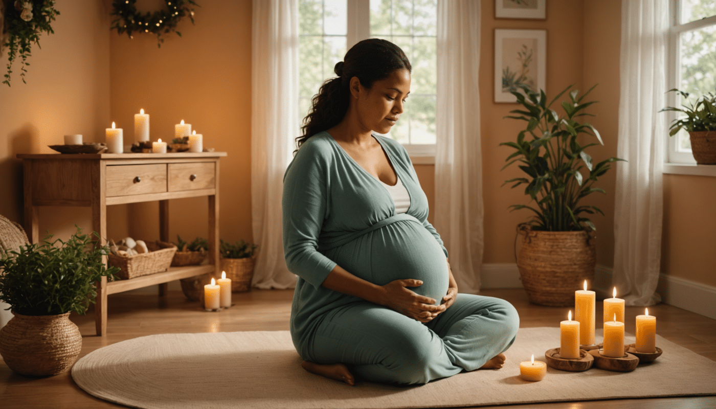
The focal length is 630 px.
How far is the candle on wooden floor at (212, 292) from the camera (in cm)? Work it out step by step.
Edge pixels: (211, 278), (211, 310)
Actual span ≈ 16.6 cm
Span in pixels = 310 - 278 = 32 px
Depth = focal length · actual span / span in pixels = 630 · 16.6 / 32 = 326.8 cm
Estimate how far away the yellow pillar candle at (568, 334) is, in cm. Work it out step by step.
Edge pixels: (569, 310), (569, 359)
Actual span ≈ 16.7 cm
Span in pixels = 359 - 310 = 49 px
Depth = focal length · actual span / span in pixels = 630 · 16.7 / 49 = 214.7 cm
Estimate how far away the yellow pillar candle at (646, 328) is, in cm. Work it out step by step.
Edge pixels: (646, 309), (645, 352)
Actual span ≈ 15.5 cm
Span in pixels = √((646 - 645)² + (352 - 309)²) = 43 px
Depth = focal length · actual span / span in pixels = 630 · 15.5 / 43 = 227.1 cm
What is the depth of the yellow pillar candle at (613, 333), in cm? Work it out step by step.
Edge pixels: (614, 313), (613, 357)
Actual span ≈ 15.2 cm
Span in pixels = √((614 - 613)² + (357 - 313)²) = 44 px
Depth = focal length · actual span / span in pixels = 630 · 15.2 / 44 = 217.6 cm
